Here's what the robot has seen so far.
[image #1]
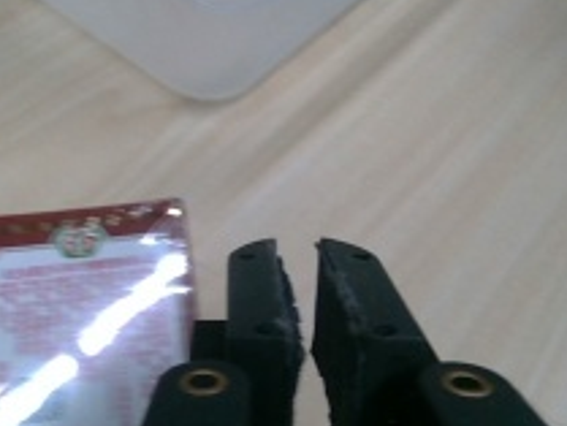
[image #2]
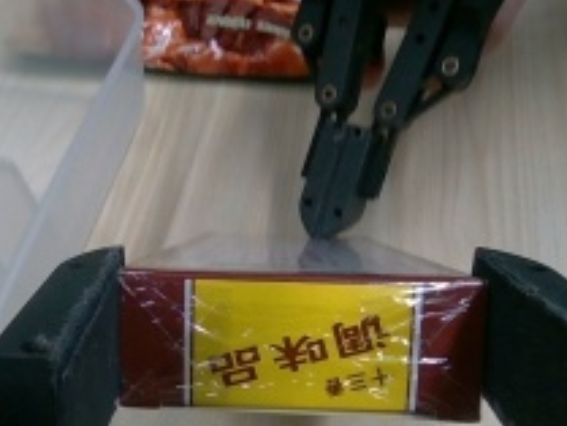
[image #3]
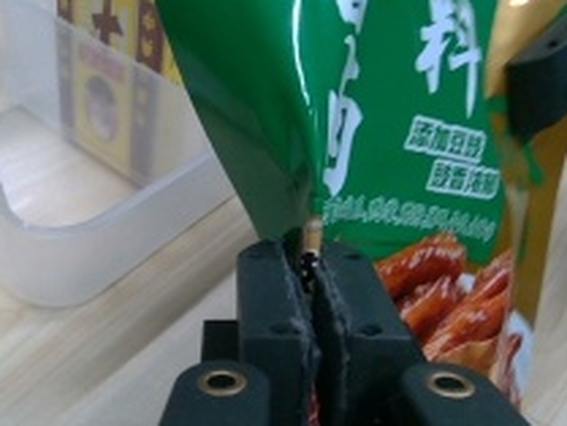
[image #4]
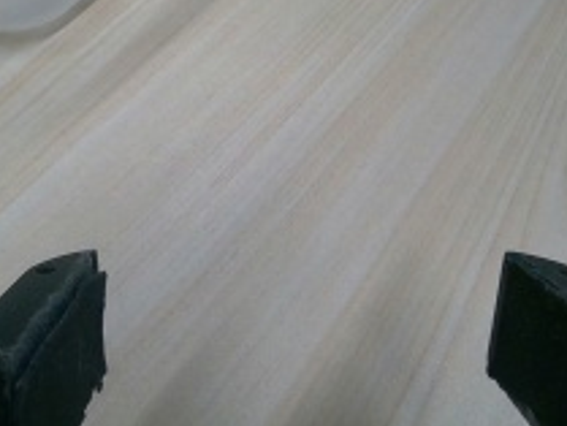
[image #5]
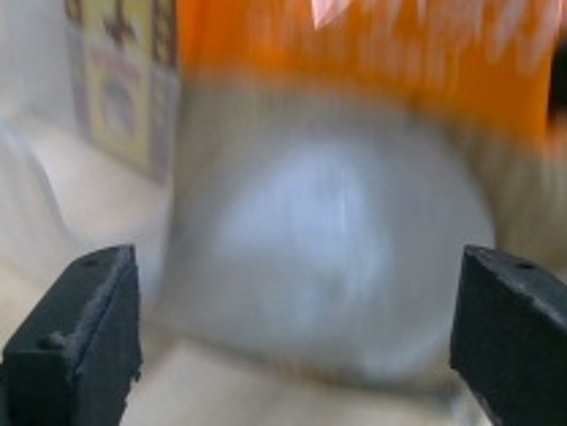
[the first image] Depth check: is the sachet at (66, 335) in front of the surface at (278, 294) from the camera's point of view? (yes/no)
No.

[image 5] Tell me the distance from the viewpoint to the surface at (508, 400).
8.7 cm.

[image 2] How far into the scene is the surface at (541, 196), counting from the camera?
24.9 cm.

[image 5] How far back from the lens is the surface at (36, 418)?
6.6 cm.

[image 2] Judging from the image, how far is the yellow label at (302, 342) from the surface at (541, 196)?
19.3 cm.

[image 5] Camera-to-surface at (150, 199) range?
28.0 cm.

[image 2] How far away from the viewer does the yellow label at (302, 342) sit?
8.8 cm.

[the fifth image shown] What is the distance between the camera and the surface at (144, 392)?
21.2 cm.

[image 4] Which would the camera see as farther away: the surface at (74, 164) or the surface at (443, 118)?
The surface at (443, 118).

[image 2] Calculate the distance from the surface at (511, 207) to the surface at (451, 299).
17.2 cm.

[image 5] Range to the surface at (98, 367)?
7.4 cm.

